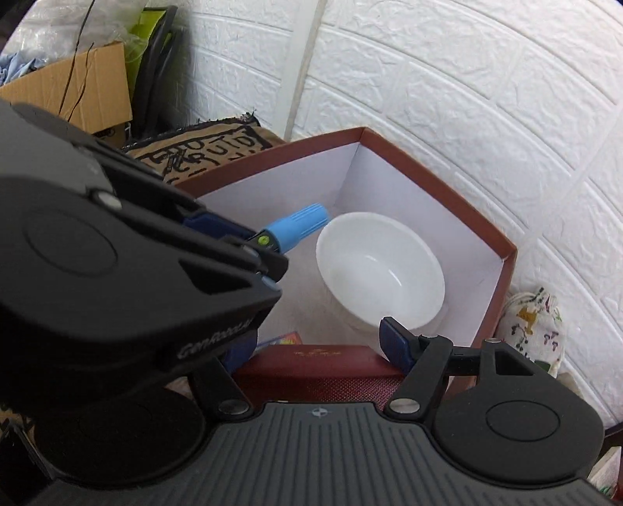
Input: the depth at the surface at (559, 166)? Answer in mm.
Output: About 182 millimetres.
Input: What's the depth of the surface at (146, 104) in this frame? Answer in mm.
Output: About 464 millimetres.
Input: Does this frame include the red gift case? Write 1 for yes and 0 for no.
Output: 1
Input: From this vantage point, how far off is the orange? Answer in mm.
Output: No orange in view, so I can't say.
